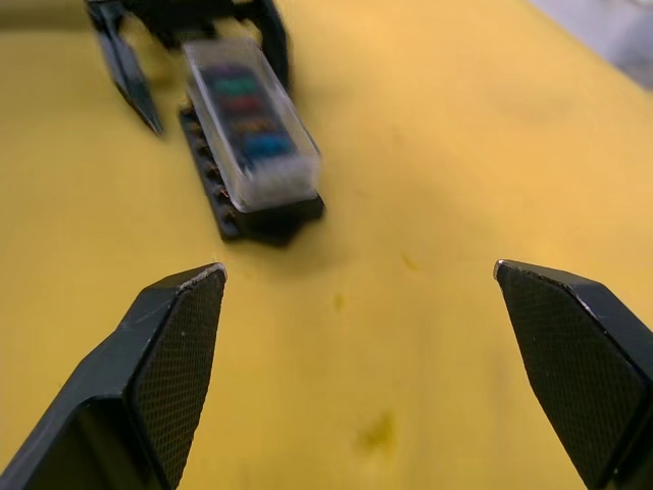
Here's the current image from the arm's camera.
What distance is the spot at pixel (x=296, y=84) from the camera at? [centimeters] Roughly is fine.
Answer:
Close to 25 cm.
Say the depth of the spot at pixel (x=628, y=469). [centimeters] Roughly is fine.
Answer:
The camera is 6 cm from the spot at pixel (x=628, y=469).
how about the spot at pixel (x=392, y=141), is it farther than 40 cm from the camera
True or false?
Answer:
false
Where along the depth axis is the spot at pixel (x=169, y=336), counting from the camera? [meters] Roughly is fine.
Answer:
It's 0.07 m away.
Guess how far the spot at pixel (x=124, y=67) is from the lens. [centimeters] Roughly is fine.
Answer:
Looks like 21 cm.
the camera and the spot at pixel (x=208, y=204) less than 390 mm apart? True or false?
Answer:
true
